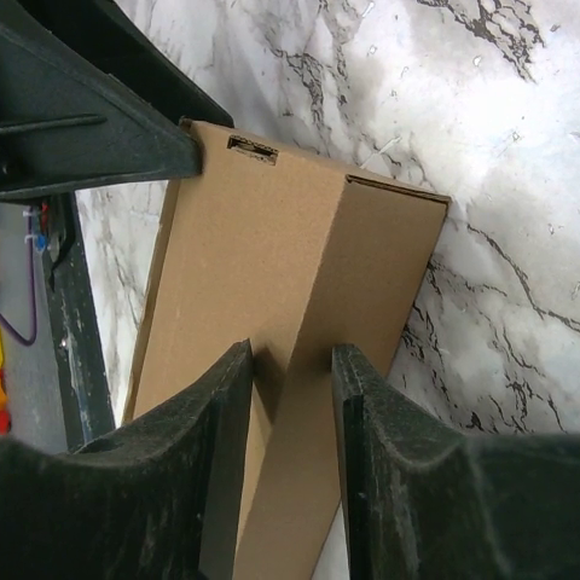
Question: Can you tell me the distance from the gripper's fingers to the box at (293, 250)?
A: 0.033 m B: 0.087 m C: 0.053 m
Answer: A

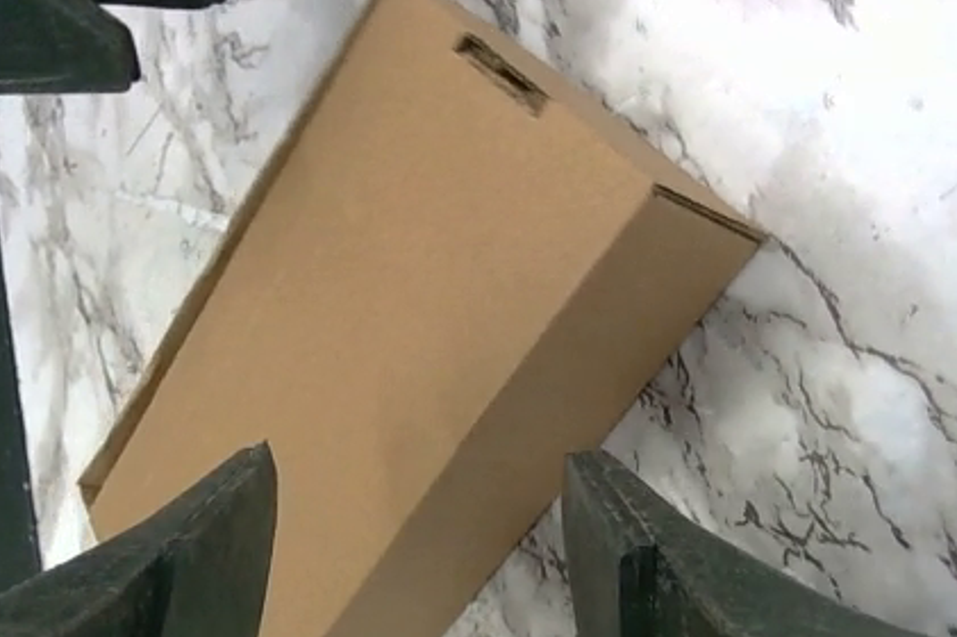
Question: Can you tell me the distance from the gripper's fingers to the box at (462, 265)?
A: 0.048 m B: 0.024 m
Answer: A

